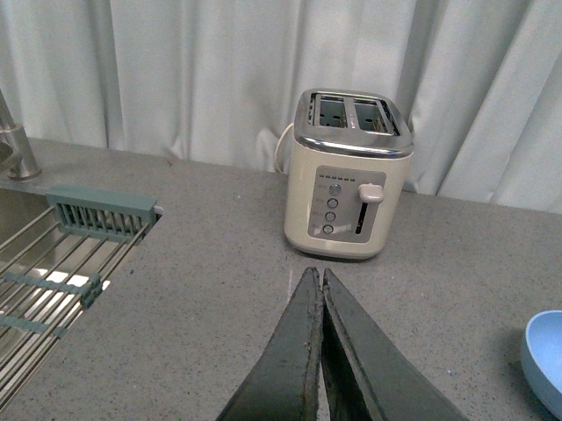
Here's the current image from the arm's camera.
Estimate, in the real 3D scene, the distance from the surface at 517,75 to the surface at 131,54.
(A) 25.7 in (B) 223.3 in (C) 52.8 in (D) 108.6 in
A
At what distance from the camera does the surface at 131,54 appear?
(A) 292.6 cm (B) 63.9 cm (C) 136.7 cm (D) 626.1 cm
B
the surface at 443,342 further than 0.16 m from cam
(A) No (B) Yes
B
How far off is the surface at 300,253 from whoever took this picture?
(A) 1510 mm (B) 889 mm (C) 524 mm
C
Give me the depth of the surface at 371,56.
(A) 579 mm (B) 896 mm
A
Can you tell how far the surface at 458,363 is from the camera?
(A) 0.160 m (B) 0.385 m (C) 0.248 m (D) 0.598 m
B
